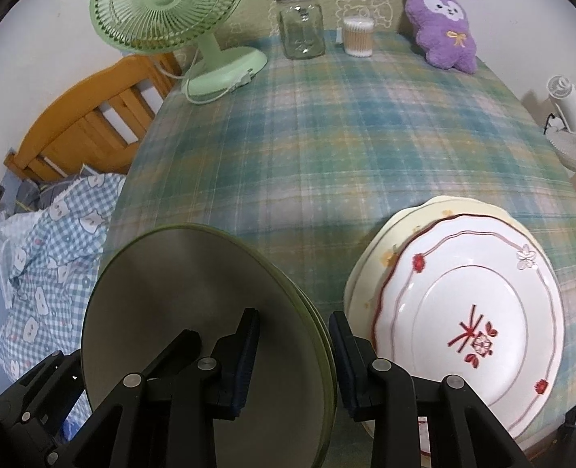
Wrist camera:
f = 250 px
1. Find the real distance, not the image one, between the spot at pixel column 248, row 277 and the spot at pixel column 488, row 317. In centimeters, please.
17.8
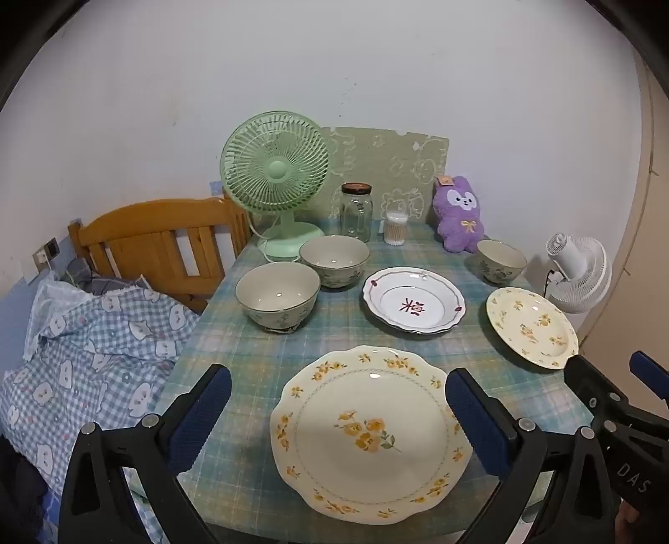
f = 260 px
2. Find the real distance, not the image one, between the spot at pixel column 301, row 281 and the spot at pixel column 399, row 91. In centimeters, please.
55.3
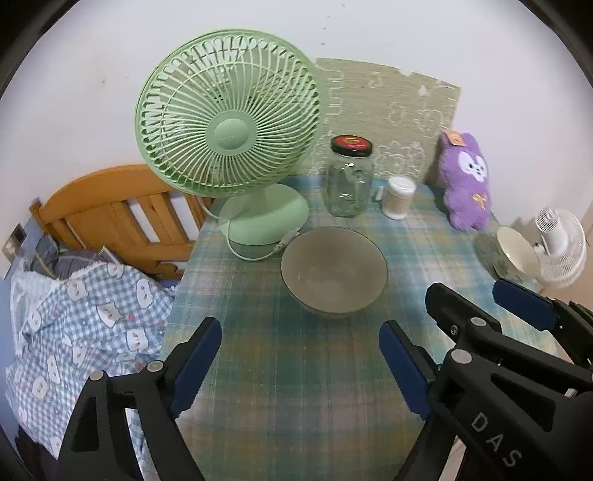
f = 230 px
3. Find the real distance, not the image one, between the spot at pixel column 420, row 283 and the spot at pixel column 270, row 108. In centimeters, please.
31.6
